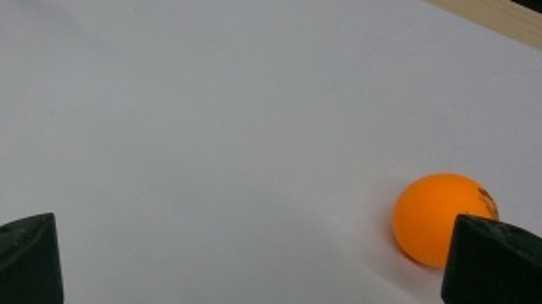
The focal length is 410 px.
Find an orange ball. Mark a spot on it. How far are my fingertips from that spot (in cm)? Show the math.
Where the fingertips would meet: at (248, 233), depth ≈ 11.2 cm
Orange ball: at (444, 196), depth ≈ 16.1 cm
Ahead = object depth - fingertip depth = 16.1 - 11.2 = 4.9 cm
Right of the fingertips ≈ 8.2 cm
Down from the fingertips ≈ -1.1 cm
Distance = √(ahead² + right² + down²) = √(4.9² + 8.2² + (-1.1)²) = 9.6 cm
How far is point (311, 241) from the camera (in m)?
0.184
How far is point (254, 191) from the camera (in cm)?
19.6
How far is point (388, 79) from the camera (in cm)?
24.1
